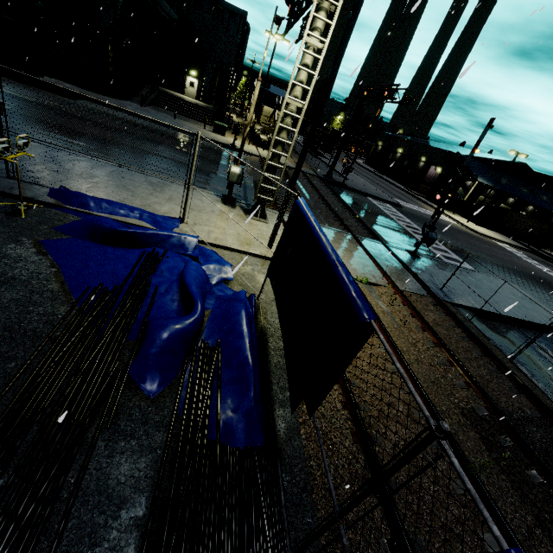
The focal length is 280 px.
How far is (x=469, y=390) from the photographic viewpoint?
7.49 meters

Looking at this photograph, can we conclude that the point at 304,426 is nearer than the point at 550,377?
Yes

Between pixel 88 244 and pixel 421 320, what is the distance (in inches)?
420

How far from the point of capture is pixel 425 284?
12.6m

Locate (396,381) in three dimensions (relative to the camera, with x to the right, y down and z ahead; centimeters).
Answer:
(294, 258, 680)

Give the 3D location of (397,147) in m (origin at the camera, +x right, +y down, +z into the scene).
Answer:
(26.39, -28.28, 60.53)

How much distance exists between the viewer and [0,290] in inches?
212

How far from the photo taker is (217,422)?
14.8 ft

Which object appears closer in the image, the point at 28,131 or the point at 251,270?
the point at 251,270

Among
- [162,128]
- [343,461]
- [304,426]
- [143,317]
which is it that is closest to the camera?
[343,461]

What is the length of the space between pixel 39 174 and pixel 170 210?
4269 millimetres

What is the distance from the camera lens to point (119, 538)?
126 inches

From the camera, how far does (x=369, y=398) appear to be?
6043 mm

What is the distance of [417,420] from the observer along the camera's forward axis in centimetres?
600

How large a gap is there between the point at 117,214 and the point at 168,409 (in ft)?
22.4

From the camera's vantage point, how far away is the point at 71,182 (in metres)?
9.66

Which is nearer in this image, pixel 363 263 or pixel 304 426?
pixel 304 426

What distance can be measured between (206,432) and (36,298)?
436 cm

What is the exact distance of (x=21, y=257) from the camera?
20.5 ft

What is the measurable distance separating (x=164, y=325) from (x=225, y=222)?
6.81m

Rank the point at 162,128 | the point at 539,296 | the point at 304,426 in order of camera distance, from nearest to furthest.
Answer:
the point at 304,426, the point at 539,296, the point at 162,128

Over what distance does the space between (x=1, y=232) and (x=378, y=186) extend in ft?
146

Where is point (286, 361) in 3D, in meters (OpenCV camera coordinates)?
(0.16, 1.40, 4.54)
